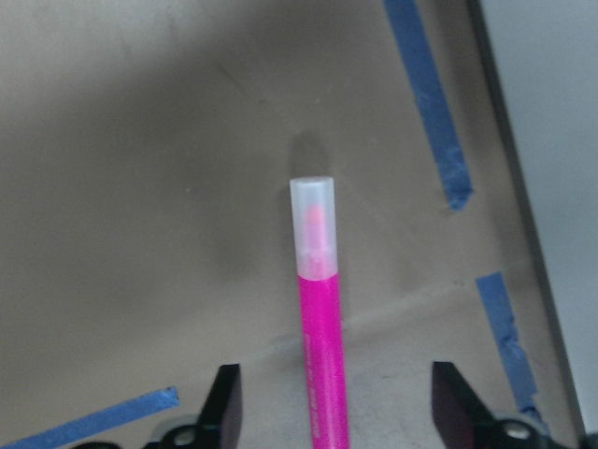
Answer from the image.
What planar move lines the claw up with the pen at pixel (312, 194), no forward motion? I need it in m. A rough figure will do.
Answer:
left: 0.01; up: 0.07
